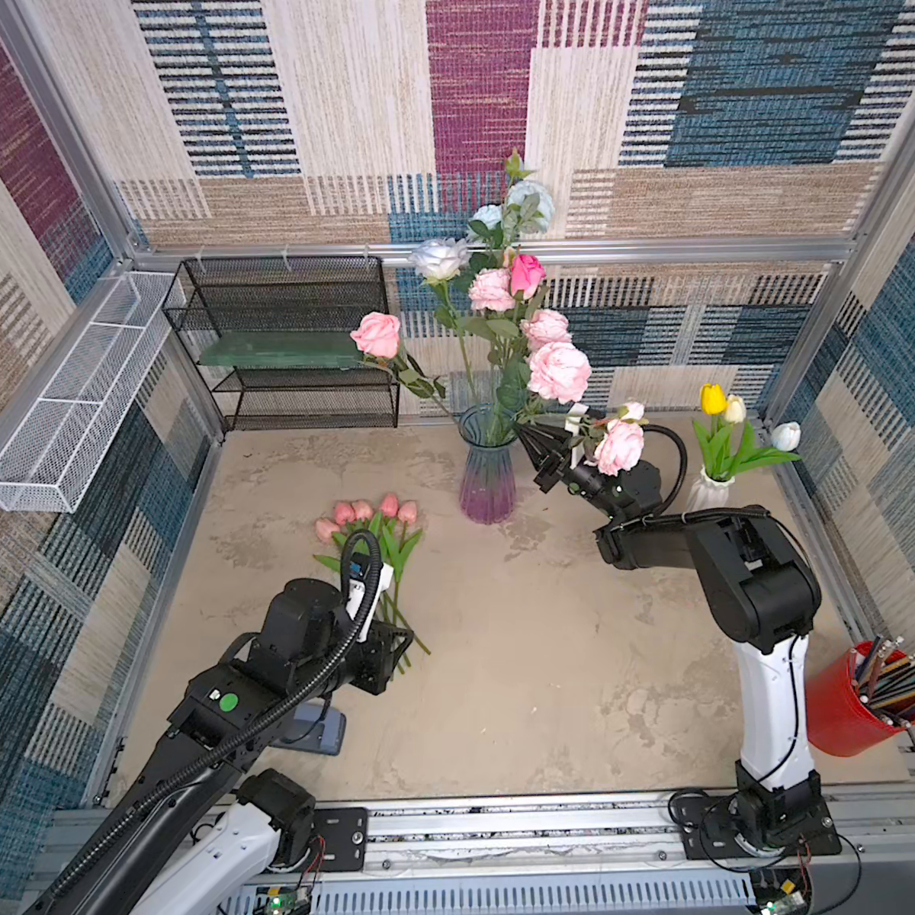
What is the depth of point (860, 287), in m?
0.991
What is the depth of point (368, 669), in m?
0.642
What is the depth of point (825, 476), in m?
1.096
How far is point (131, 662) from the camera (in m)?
0.956
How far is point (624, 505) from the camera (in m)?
0.798
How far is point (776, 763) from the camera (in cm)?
63.6
